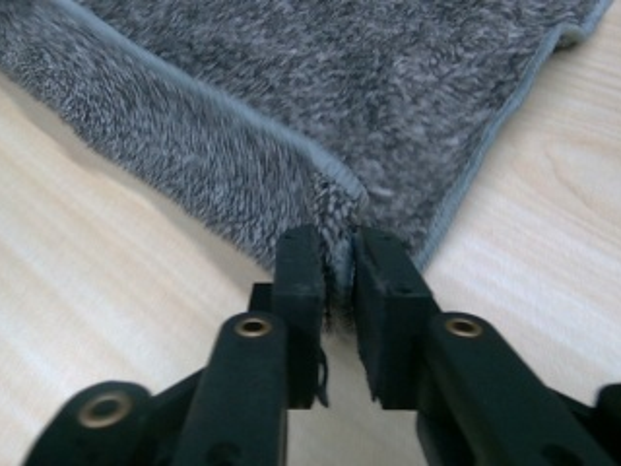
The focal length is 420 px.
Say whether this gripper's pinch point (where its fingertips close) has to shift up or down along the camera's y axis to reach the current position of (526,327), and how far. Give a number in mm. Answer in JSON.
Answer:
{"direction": "down", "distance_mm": 22}

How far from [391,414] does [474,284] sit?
49 millimetres

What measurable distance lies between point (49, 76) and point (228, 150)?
100 mm

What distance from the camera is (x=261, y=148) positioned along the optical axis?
0.143 metres

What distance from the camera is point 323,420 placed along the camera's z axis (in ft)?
0.387

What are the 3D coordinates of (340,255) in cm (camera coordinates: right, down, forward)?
(0.7, 0.5, 9.8)

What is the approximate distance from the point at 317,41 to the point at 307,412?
0.153m

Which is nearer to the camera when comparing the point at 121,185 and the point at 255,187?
the point at 255,187

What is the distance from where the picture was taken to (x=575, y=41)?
183 mm

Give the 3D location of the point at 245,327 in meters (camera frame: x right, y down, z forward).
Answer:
(-0.011, 0.016, 0.070)

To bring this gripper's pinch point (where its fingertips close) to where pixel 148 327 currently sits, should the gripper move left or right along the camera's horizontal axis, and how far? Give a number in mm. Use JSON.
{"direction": "left", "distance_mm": 58}

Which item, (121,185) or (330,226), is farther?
(121,185)

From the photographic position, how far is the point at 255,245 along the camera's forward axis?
13.0 centimetres

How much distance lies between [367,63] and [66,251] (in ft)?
0.462

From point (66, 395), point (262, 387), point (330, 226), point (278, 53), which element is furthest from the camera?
point (278, 53)

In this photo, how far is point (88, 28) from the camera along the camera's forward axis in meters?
0.177

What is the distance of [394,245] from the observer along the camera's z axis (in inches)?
3.64

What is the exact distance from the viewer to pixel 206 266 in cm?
14.4

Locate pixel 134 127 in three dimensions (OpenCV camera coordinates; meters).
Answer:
(-0.071, -0.043, 0.168)

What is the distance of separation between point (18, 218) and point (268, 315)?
0.140 m

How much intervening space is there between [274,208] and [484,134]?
8.3 centimetres

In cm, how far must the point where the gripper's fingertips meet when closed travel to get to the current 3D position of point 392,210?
3.4

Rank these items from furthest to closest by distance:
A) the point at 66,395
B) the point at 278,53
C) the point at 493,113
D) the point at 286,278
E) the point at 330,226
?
the point at 278,53 → the point at 493,113 → the point at 66,395 → the point at 330,226 → the point at 286,278

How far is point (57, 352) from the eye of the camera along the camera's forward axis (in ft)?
0.434

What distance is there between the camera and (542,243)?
14.1cm

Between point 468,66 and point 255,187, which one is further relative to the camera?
point 468,66

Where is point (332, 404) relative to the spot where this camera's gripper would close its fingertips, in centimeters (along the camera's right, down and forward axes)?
(0.1, 4.2, 0.7)
